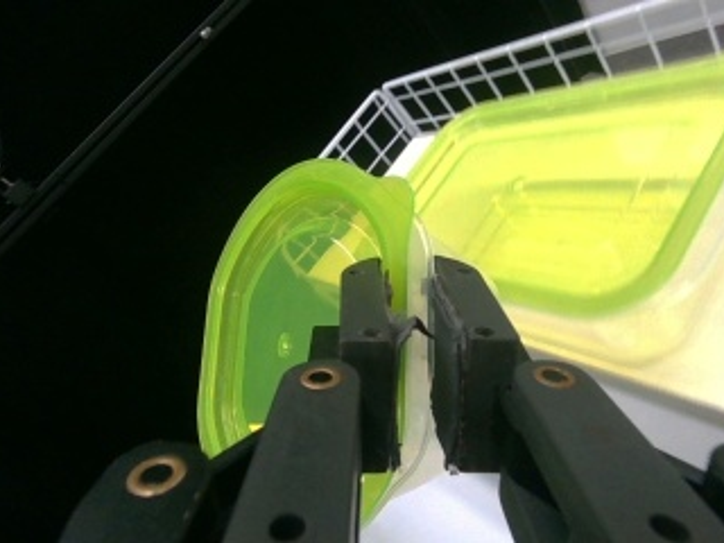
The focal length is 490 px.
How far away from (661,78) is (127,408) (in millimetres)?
1174

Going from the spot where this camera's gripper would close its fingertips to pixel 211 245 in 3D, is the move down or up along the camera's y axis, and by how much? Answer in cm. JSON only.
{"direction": "up", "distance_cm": 6.7}

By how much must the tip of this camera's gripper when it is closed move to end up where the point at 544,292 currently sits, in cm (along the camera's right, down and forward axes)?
(4.6, 0.0, 3.7)

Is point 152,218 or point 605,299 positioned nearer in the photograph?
point 605,299

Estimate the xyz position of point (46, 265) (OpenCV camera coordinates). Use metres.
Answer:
(-0.626, -0.011, 0.971)

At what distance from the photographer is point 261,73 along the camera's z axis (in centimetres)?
115.0

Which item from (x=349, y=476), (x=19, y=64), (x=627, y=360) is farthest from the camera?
(x=19, y=64)

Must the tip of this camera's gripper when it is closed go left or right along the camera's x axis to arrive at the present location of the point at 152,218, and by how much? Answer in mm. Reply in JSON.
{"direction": "left", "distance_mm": 464}

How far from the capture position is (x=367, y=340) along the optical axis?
7.9 cm

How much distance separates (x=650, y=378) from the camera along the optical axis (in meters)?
0.162

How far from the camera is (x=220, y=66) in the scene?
3.608 ft

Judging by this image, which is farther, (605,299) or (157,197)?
(157,197)

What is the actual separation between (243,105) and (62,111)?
1.207 feet

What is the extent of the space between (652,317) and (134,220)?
3.482 ft

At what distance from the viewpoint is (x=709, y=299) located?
6.54 inches

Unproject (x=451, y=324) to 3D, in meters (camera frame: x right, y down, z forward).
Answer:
(0.015, 0.009, 0.085)

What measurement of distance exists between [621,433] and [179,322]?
116.7 cm

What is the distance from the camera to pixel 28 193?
93.7 centimetres

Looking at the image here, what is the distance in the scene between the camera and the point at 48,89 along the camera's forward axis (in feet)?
3.126

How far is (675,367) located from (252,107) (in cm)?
113.3

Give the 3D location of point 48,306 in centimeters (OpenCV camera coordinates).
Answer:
(-63.0, 7.1, 98.5)

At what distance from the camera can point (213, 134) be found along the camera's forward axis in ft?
3.654

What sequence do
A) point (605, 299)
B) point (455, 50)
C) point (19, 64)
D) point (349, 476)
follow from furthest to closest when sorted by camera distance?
point (455, 50) → point (19, 64) → point (605, 299) → point (349, 476)

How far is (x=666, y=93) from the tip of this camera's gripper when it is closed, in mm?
151

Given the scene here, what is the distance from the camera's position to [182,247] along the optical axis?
111.0 cm
